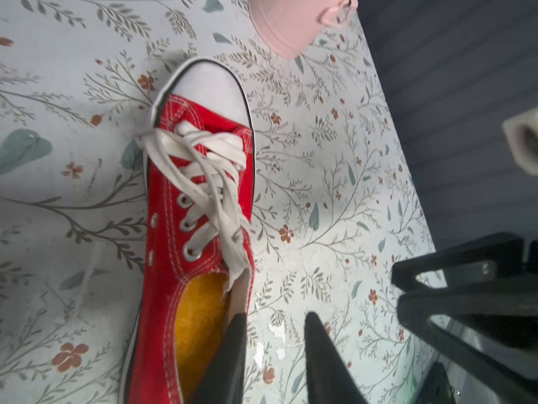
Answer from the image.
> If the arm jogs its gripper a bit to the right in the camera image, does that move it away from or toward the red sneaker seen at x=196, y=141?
away from
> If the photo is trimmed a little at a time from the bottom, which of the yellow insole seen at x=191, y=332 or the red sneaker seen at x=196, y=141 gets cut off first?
the yellow insole
